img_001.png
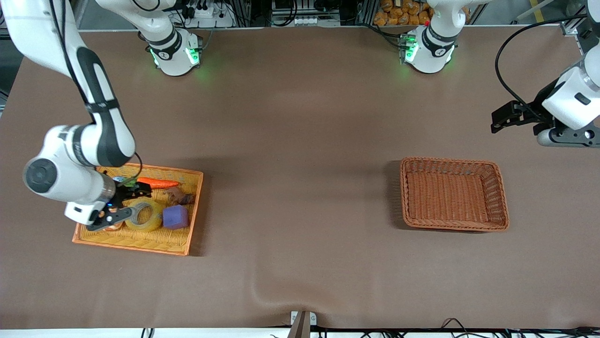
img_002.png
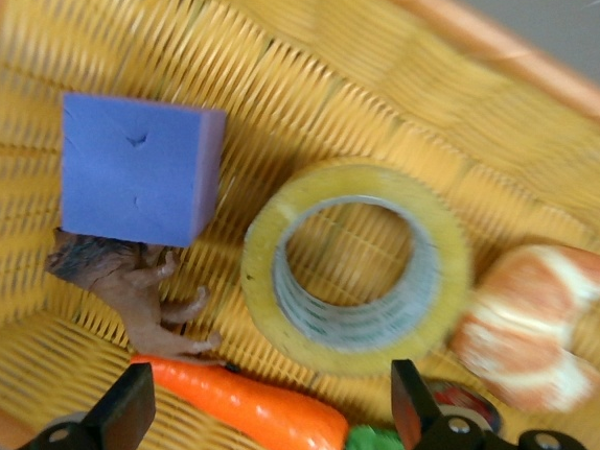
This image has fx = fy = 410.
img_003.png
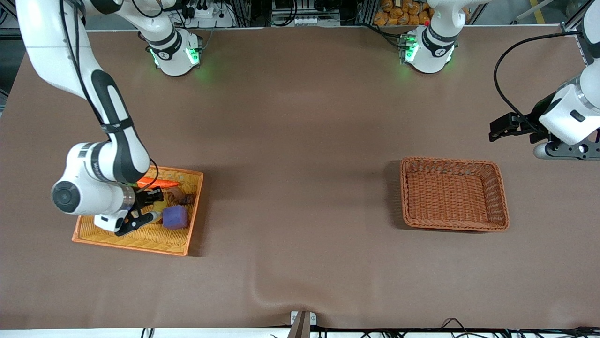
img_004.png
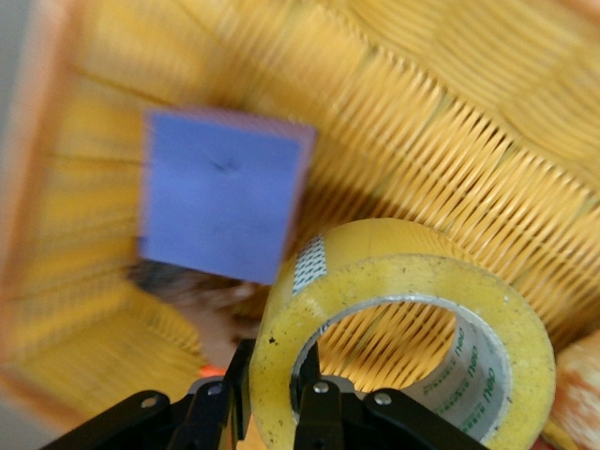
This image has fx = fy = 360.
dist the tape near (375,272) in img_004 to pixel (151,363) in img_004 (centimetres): 17
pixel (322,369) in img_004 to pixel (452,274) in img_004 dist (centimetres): 13
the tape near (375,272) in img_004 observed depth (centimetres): 12
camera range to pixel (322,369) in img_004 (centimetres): 22
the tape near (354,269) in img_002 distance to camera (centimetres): 24
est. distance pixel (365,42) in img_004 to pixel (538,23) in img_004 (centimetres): 7
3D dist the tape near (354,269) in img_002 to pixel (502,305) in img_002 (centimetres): 8
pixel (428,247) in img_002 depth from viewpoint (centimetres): 19
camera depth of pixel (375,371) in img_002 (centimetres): 20
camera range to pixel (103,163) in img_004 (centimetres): 17
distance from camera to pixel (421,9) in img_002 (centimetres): 15
